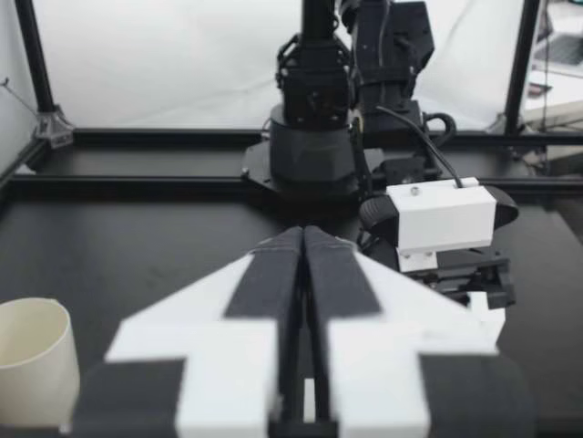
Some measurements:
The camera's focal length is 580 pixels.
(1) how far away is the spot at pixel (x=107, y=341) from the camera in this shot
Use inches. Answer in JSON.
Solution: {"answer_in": 20.3}
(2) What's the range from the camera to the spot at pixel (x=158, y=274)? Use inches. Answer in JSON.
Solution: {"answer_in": 23.5}
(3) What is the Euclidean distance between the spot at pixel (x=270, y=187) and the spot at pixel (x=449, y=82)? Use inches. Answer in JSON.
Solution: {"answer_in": 14.5}
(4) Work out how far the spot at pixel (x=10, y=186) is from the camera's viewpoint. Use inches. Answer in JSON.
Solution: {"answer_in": 29.3}
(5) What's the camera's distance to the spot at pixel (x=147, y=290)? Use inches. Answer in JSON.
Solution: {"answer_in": 22.6}
